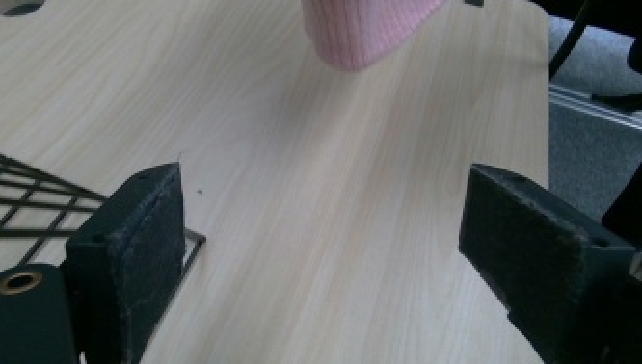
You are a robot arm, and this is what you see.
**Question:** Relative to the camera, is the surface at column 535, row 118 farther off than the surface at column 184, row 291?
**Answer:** yes

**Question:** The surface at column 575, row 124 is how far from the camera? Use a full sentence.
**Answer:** Seen from the camera, the surface at column 575, row 124 lies at a depth of 127.1 centimeters.

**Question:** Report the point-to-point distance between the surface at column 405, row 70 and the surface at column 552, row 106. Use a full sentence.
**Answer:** Going straight from the surface at column 405, row 70 to the surface at column 552, row 106 covers 109.4 centimeters.

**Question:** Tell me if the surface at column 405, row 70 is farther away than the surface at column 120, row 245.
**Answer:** yes

